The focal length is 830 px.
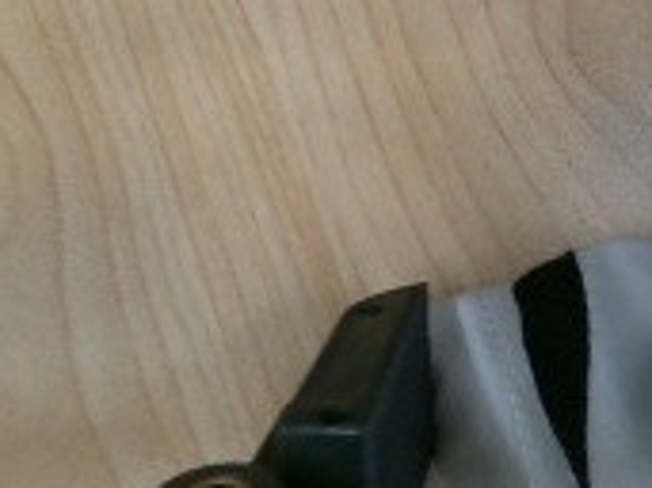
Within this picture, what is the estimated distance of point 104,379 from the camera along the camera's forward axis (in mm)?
123

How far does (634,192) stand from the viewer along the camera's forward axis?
12.1 centimetres

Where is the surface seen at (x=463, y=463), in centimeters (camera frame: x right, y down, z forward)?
(1.5, 2.4, 9.0)

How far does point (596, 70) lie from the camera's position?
0.133 metres

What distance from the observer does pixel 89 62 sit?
0.150 metres

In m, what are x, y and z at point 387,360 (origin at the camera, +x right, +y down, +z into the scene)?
(0.006, 0.011, 0.079)

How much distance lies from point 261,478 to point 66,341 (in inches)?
2.57

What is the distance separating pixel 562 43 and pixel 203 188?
0.063m

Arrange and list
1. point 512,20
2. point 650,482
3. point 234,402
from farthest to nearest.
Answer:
point 512,20
point 234,402
point 650,482

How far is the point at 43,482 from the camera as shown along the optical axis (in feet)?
0.386

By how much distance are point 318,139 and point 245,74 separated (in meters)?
0.018

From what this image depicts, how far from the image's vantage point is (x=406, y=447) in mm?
80

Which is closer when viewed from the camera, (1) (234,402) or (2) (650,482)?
(2) (650,482)

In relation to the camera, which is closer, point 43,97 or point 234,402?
point 234,402

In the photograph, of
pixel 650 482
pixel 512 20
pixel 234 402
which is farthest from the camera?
pixel 512 20

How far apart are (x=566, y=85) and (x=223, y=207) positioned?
5.8 cm

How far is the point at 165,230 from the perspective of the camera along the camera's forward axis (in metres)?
0.132

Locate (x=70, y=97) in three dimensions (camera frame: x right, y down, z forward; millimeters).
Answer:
(-39, -23, 147)

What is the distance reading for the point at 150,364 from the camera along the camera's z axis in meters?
0.123

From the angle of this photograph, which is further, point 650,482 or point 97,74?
point 97,74

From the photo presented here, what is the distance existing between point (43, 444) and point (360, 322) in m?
0.055

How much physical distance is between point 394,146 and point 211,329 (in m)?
0.039

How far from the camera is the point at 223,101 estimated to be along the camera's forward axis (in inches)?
5.58
